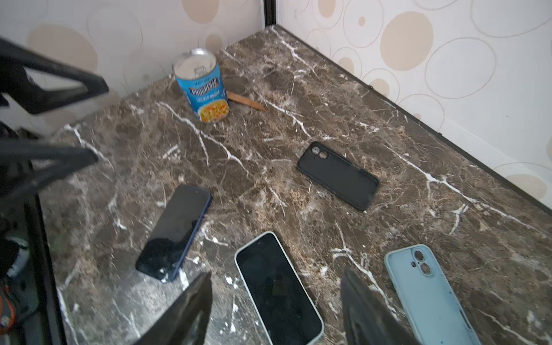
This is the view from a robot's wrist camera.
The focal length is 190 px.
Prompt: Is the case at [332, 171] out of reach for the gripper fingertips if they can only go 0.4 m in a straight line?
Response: no

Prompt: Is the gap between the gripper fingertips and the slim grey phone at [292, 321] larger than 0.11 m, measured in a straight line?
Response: yes

